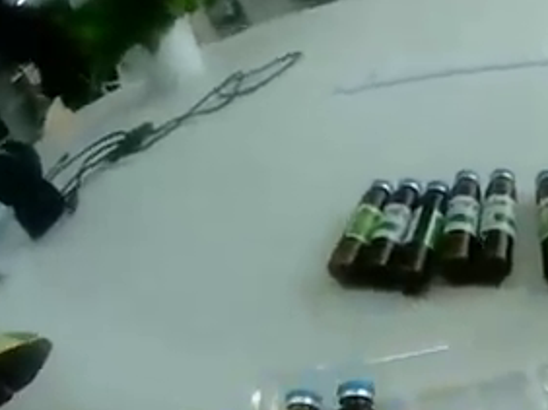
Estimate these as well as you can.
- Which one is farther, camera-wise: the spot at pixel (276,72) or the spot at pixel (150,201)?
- the spot at pixel (276,72)
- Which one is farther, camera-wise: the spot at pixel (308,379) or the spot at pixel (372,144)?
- the spot at pixel (372,144)
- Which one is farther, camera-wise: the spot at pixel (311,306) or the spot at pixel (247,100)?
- the spot at pixel (247,100)
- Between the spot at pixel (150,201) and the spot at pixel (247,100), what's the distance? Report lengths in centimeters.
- about 20.2 cm
